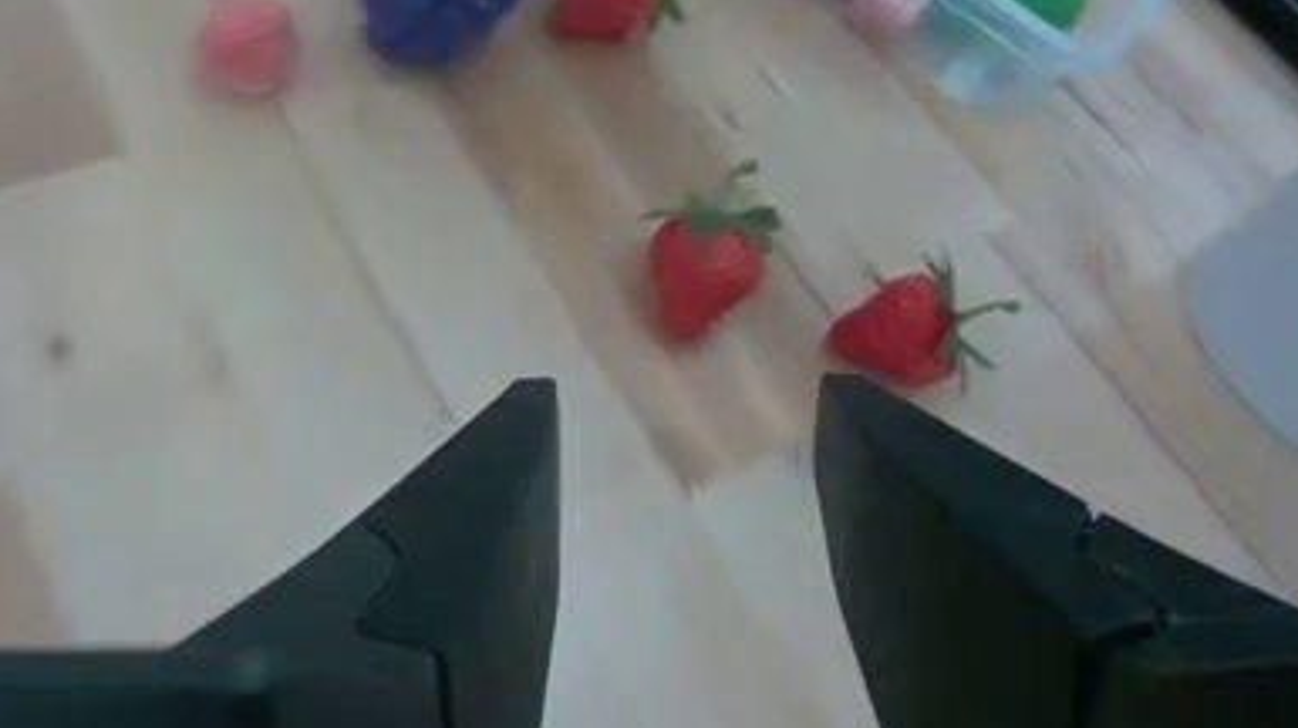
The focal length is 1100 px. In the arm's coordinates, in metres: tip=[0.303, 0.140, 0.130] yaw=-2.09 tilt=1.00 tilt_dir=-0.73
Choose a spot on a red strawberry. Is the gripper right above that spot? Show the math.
Red strawberry: pixel (618, 1)
Going straight down, the gripper lands at: (406, 717)
Gap right in the picture ≈ 0.047 m
Gap up in the picture ≈ 0.218 m
Picture right, in the arm's axes = (cos(yaw), sin(yaw)) = (cos(-2.09), sin(-2.09)) = (-0.496, -0.868)
Picture up, in the arm's axes = (-sin(yaw), cos(yaw)) = (0.868, -0.496)
Move = gap right × picture right + gap up × picture up = 0.047 × (-0.496, -0.868) + 0.218 × (0.868, -0.496) = (0.166, -0.149) m
Goal = tip + move = (0.303, 0.140) + (0.166, -0.149) = (0.469, -0.009) m
Distance to move = √(0.166² + (-0.149)²) = 0.223 m
Lined up (within 0.02 m)? 0.223 ≥ 0.02, so no
